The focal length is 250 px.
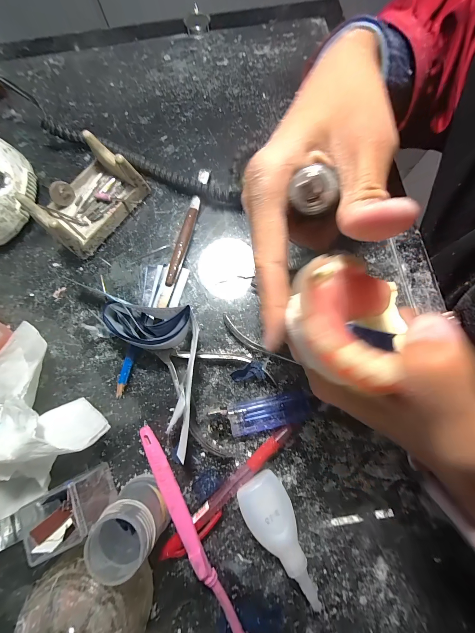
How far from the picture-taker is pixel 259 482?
189mm

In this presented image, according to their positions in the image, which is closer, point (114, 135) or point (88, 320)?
point (88, 320)

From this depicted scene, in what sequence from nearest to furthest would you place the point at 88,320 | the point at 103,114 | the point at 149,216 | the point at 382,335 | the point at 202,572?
1. the point at 382,335
2. the point at 202,572
3. the point at 88,320
4. the point at 149,216
5. the point at 103,114

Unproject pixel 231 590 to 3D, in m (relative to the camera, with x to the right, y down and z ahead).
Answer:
(-0.004, 0.205, 0.186)

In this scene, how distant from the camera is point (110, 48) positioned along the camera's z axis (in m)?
0.303

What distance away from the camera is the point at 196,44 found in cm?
30.2

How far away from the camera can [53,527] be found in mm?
165

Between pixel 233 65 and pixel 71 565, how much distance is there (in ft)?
1.604

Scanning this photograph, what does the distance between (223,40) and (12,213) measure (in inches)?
12.39

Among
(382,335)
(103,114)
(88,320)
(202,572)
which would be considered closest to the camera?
(382,335)

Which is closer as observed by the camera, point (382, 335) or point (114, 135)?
point (382, 335)

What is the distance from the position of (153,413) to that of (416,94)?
323 millimetres

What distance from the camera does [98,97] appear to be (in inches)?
11.49

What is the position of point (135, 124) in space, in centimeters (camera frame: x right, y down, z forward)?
(-11.4, -21.7, 28.1)

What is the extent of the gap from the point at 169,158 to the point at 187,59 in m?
0.138

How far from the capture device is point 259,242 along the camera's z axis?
0.371ft

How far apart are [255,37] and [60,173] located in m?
0.285

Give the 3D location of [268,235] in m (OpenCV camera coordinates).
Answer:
(0.014, -0.036, 0.111)

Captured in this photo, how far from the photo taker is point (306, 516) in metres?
0.196

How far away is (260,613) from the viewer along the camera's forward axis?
181 mm

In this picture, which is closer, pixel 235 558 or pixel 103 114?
pixel 235 558

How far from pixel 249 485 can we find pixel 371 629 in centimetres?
13.2

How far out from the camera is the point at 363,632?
0.591ft
